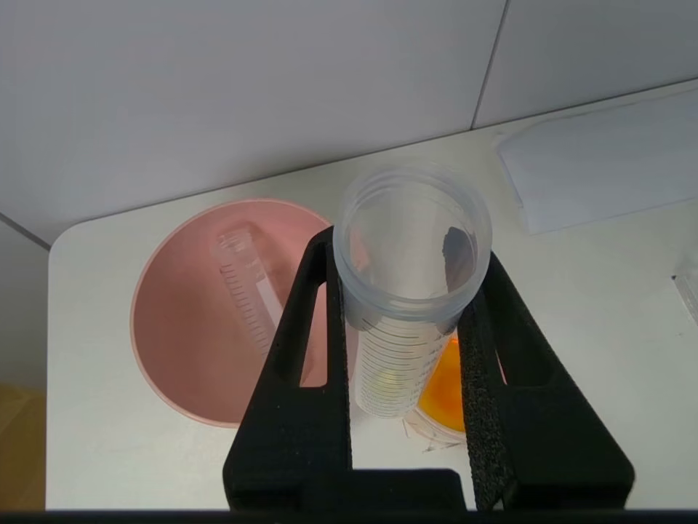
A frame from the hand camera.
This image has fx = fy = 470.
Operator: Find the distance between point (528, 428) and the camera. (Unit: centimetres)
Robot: 7.0 centimetres
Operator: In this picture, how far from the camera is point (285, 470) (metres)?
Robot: 0.066 metres
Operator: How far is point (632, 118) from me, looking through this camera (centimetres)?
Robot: 41.9 centimetres
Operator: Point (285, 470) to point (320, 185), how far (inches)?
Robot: 14.2 inches
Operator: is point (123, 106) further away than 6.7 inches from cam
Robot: yes
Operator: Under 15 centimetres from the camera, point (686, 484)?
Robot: no
